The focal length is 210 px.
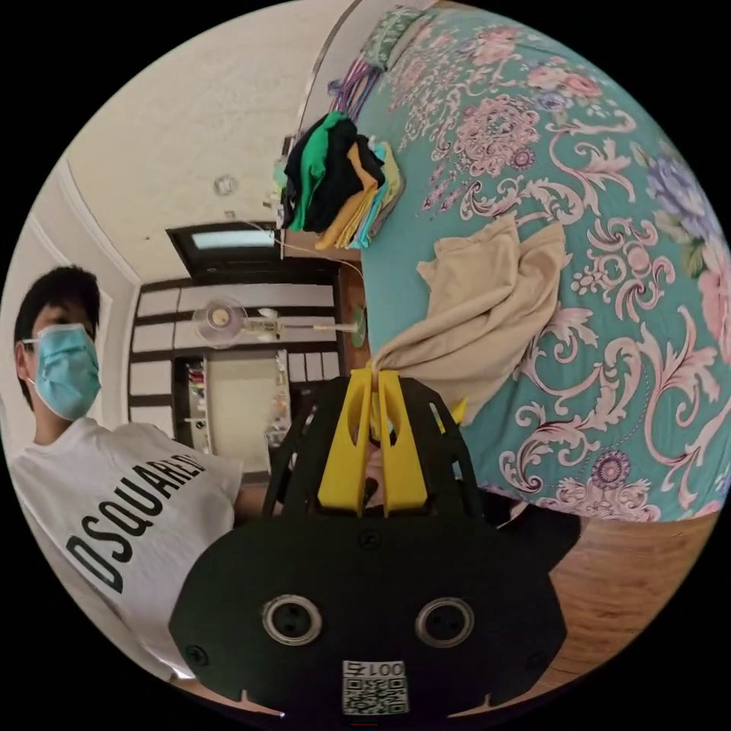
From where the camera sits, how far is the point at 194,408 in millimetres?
2093

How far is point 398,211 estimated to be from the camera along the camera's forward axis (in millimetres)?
503

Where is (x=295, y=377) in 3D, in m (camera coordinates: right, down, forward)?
(-0.823, 0.036, 2.350)

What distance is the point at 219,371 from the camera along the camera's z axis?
2.30 meters

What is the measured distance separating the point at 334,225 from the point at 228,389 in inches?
99.26

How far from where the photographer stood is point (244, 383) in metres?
2.41

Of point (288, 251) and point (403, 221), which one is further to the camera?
point (288, 251)

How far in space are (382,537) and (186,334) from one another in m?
2.87

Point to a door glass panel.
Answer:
(233, 240)

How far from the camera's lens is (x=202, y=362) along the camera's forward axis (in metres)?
2.17

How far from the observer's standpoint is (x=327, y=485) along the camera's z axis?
0.06 m

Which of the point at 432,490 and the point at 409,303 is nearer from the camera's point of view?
the point at 432,490

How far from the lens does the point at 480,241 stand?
0.26m

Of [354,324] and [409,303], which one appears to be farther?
[354,324]

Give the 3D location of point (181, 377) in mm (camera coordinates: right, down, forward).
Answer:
(-2201, 38, 1977)

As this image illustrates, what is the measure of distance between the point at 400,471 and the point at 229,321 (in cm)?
193.6

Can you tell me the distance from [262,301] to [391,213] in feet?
7.38

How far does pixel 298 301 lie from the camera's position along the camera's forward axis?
97.77 inches
